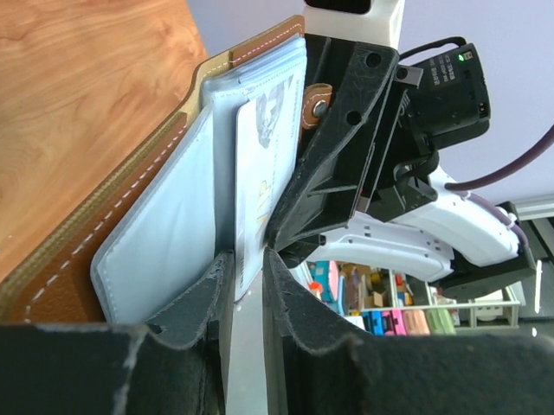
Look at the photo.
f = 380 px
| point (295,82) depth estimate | 145 millimetres |
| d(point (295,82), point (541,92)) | 654 millimetres |
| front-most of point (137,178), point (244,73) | point (137,178) |
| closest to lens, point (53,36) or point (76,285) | point (76,285) |
